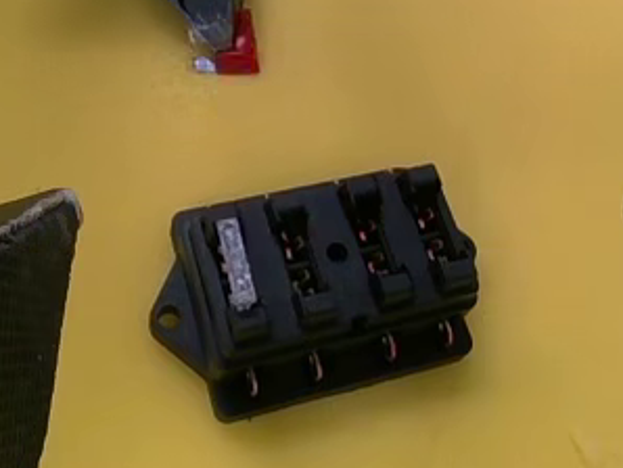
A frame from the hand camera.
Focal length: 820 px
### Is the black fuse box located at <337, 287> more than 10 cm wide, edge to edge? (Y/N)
N

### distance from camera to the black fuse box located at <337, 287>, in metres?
~0.179 m

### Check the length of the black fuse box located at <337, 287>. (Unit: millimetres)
~76 mm

